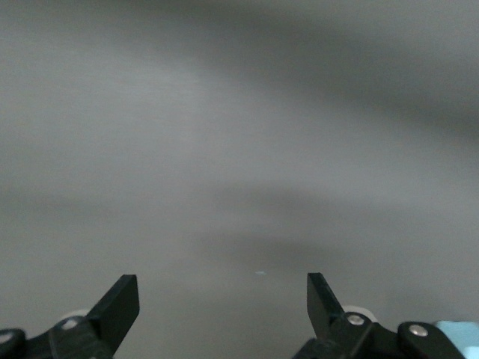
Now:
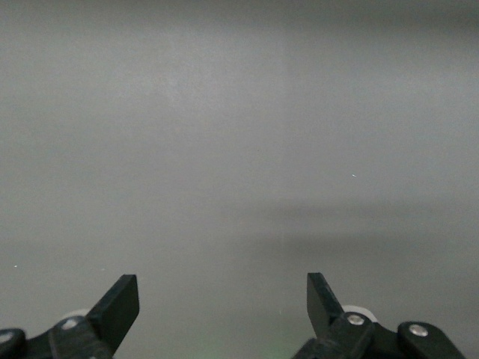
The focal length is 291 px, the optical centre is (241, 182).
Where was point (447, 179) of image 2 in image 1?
[368, 295]
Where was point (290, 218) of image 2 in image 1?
[168, 308]
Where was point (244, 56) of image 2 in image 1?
[136, 95]
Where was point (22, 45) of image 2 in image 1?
out of view
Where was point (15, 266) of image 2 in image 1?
out of view
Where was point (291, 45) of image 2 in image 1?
[201, 95]
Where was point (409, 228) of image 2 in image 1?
hidden
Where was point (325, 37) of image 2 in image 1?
[248, 94]
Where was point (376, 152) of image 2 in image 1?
[288, 249]
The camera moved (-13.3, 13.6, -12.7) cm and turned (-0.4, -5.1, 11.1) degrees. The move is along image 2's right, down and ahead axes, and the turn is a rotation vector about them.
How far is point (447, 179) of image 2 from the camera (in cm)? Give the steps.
In image 1: (368, 295)
Lens distortion: small
Corrected for the turn = (368, 295) rotated by (0.4, 5.1, -11.1) degrees = (420, 268)
Parallax in y = 268 − 179 = 89 px
Pixels from centre = 268 − 182 = 86 px
Depth = (focal length × move down − pixels from centre × move ahead) ÷ parallax = (291 × 13.6 − 86 × (-12.7)) ÷ 89 = (3957.6 − (-1092.2)) ÷ 89 = 5049.8 ÷ 89 = 56.7 cm
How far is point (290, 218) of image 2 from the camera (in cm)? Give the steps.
In image 1: (168, 308)
Lens distortion: small
Corrected for the turn = (168, 308) rotated by (0.4, 5.1, -11.1) degrees = (220, 313)
Parallax in y = 313 − 218 = 95 px
Pixels from centre = 313 − 182 = 131 px
Depth = (focal length × move down − pixels from centre × move ahead) ÷ parallax = (291 × 13.6 − 131 × (-12.7)) ÷ 95 = (3957.6 − (-1663.7)) ÷ 95 = 5621.3 ÷ 95 = 59.2 cm
